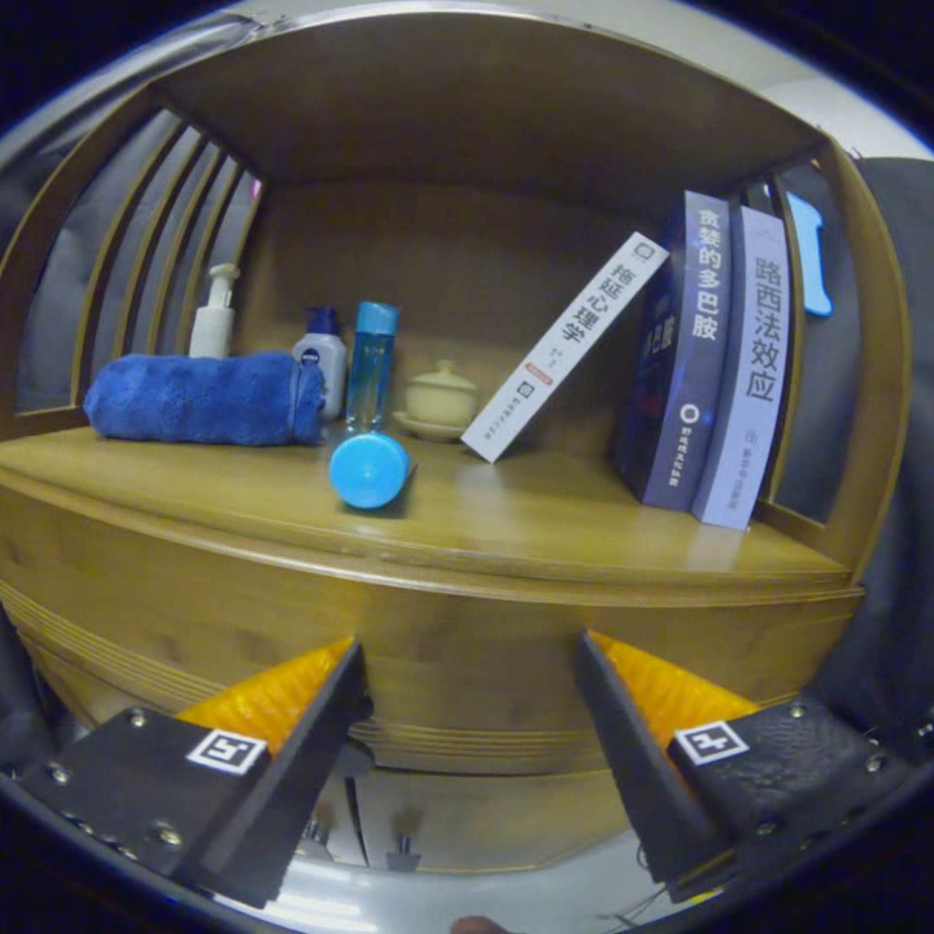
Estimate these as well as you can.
Q: To reach the blue towel at [243, 400] from the image centre, should the gripper move away from or towards the image's right edge?
A: away from
Q: Does the blue towel at [243, 400] appear somewhere other than left of the photo's centre?
A: no
